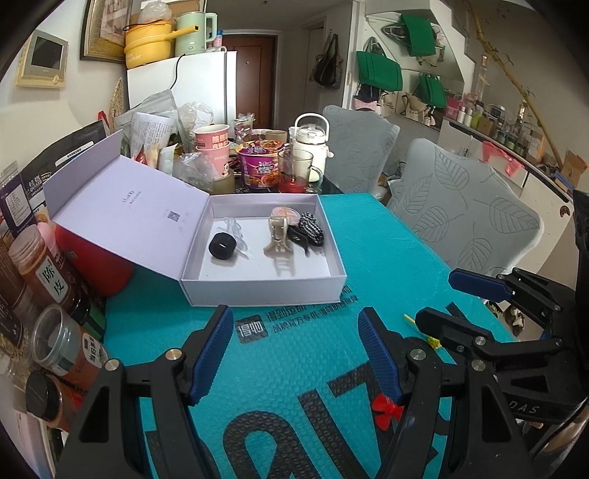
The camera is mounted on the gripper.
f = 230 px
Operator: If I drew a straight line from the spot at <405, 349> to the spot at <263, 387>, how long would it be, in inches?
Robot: approximately 8.3 inches
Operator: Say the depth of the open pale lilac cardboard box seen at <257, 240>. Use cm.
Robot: approximately 41.5 centimeters
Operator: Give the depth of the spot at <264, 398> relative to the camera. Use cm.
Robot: approximately 21.7 centimeters
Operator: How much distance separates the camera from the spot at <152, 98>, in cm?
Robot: approximately 42.2 centimeters
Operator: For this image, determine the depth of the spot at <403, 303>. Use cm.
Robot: approximately 32.6 centimeters
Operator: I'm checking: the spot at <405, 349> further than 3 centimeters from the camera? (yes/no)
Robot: yes
